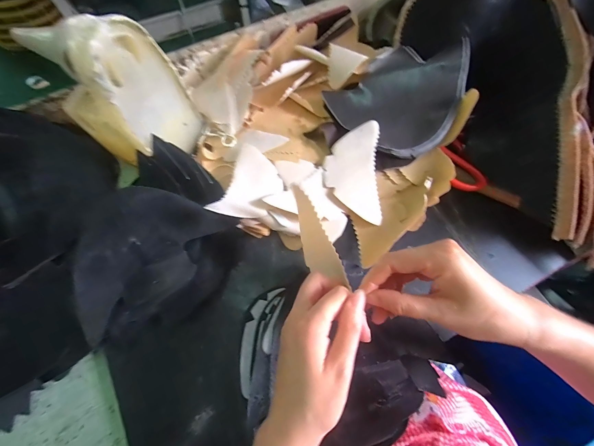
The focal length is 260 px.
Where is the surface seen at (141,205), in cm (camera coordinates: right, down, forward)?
(-19.6, -2.2, 33.3)

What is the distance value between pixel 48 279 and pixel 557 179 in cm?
62.6

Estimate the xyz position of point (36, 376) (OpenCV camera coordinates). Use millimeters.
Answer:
(-312, 184, 318)

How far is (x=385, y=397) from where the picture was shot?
0.259 m

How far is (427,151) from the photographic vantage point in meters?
0.368

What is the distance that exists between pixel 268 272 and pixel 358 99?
0.293 metres

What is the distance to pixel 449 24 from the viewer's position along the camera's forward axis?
0.374m

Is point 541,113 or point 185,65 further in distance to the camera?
point 185,65

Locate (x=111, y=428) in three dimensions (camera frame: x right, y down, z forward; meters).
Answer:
(-0.217, 0.241, 0.310)

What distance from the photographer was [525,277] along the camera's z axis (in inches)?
13.85

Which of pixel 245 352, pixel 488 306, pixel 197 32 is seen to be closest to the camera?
pixel 488 306

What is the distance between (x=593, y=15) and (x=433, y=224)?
294 millimetres

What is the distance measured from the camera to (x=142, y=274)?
1.034ft

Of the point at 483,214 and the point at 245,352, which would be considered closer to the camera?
the point at 245,352

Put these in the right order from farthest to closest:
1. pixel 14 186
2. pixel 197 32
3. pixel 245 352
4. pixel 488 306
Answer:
1. pixel 197 32
2. pixel 14 186
3. pixel 245 352
4. pixel 488 306

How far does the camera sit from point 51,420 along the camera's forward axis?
31.0 cm

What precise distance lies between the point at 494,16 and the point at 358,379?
47.1 centimetres

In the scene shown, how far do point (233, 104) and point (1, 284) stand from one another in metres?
0.397

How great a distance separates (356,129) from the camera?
383 mm

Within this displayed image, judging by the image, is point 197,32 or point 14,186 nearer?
point 14,186

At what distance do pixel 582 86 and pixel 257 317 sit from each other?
0.468m

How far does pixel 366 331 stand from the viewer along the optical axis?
0.740 ft

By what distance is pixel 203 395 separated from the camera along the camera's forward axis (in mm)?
301
